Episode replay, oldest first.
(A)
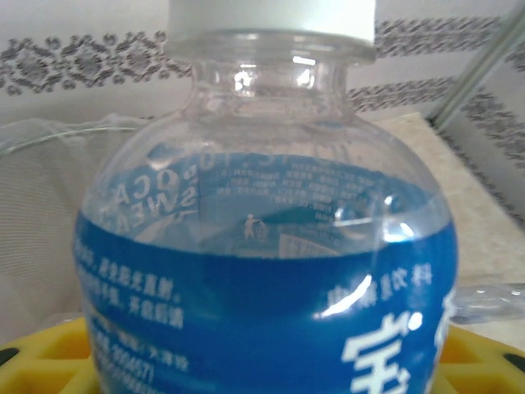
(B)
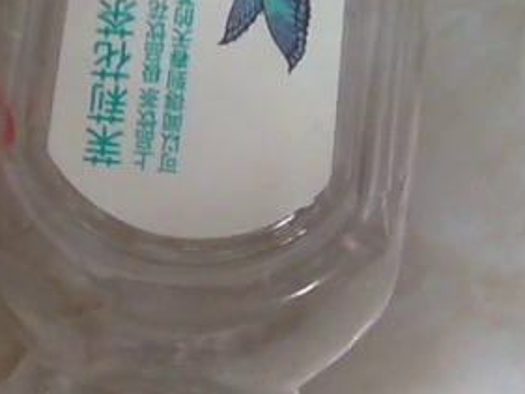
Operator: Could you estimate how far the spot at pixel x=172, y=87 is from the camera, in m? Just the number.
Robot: 0.082
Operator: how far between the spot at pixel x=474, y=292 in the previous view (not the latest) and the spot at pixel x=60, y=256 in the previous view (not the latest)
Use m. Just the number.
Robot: 0.572
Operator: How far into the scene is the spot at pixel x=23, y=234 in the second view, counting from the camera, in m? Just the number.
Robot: 0.083
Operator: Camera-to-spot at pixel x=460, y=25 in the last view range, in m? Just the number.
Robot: 0.145
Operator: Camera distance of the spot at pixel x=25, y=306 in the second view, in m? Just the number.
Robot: 0.087
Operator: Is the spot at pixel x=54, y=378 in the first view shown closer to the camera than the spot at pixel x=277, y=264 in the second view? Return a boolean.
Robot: true
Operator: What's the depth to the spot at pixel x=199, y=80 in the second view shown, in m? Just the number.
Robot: 0.082
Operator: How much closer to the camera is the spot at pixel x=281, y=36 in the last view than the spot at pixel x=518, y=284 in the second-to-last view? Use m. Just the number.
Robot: 0.440
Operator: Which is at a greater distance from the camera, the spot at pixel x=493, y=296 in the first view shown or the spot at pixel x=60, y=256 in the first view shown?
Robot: spot at pixel x=493, y=296 in the first view shown
